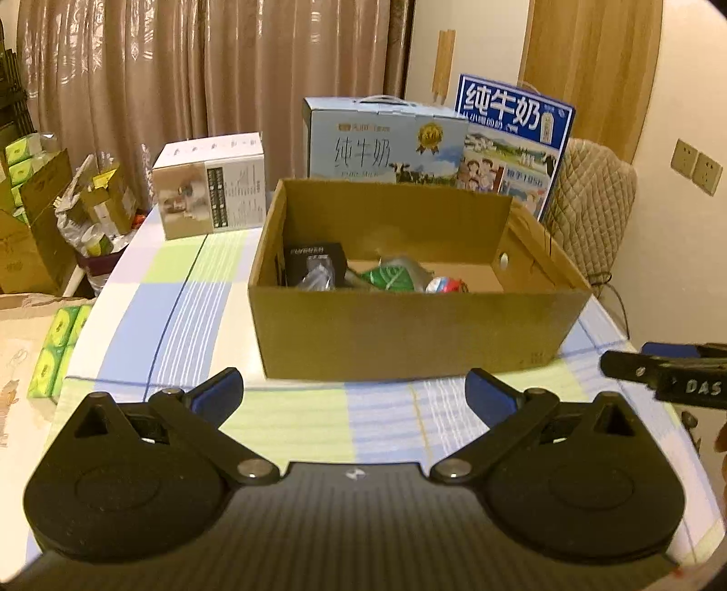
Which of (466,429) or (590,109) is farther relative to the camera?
(590,109)

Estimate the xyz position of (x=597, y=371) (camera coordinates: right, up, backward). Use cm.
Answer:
(32.9, -11.3, -36.6)

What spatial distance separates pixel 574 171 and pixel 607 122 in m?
0.203

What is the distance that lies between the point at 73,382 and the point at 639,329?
127.8cm

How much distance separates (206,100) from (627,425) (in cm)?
148.7

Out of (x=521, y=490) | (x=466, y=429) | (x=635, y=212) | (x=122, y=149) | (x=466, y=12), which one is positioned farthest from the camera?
(x=122, y=149)

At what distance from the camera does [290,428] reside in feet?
0.983

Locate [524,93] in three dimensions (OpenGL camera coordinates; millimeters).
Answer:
(303, 350, -481)

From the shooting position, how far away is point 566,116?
46.7 cm

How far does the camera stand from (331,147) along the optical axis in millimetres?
496

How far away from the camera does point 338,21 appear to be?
3.375ft

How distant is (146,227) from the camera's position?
53.3 cm

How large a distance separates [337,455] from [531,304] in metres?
0.225

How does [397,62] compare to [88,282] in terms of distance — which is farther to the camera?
[397,62]

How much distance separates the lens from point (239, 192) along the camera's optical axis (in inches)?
19.67

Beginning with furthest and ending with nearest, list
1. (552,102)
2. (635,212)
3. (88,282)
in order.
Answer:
(88,282) > (635,212) > (552,102)

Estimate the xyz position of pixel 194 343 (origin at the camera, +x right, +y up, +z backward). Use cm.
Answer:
(-18.7, -6.4, -36.2)

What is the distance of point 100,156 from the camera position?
1149 mm

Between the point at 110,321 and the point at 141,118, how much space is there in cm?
124.7

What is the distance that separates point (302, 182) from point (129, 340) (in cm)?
29.7

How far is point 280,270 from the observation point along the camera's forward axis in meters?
0.385

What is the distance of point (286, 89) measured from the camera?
1229mm

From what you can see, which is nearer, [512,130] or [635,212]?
[512,130]
